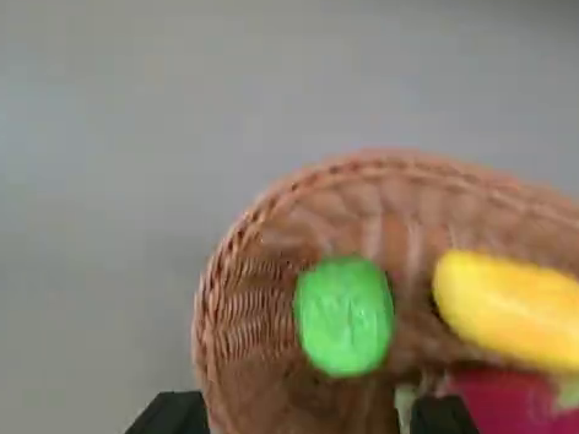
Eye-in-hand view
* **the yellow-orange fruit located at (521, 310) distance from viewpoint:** 288 millimetres
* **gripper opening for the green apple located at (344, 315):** 62 millimetres
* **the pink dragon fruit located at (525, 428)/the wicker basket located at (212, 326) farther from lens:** the wicker basket
